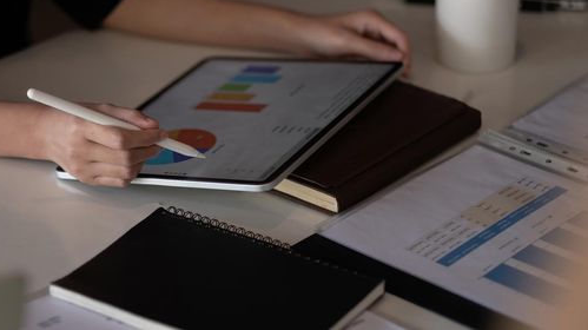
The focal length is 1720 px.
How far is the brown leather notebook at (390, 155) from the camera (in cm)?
148.7
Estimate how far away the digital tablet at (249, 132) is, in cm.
154.3
